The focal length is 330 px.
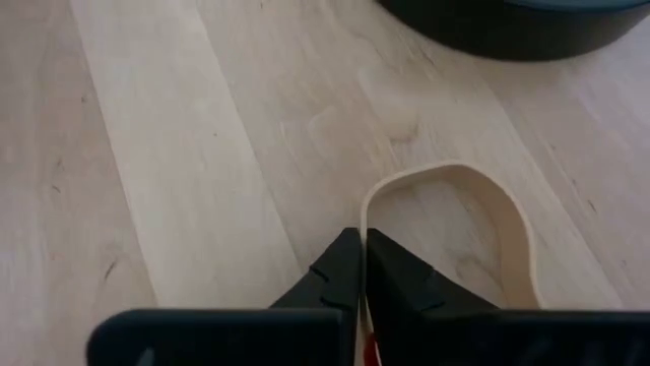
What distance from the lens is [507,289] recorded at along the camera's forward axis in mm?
103

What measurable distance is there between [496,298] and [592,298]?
3.1cm

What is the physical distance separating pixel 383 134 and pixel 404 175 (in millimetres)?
17

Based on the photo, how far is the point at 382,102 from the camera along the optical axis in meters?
0.12

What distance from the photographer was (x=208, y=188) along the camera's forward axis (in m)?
0.11

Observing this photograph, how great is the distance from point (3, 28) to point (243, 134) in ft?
0.32

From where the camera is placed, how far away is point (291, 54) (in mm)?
121

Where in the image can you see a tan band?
(505, 229)

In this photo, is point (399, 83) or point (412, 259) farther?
point (399, 83)

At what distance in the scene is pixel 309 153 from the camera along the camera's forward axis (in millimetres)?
111

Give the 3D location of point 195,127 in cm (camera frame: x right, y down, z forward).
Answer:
(-4.5, -2.0, 11.3)

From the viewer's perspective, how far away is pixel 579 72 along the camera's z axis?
12.1cm

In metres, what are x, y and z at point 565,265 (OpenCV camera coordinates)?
(0.077, 0.026, 0.105)

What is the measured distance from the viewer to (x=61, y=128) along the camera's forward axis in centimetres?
11.1

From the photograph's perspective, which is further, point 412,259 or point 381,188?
point 381,188

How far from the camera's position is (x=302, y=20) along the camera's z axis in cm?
12.4

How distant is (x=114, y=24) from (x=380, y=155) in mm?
109

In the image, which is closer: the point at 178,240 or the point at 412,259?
the point at 412,259
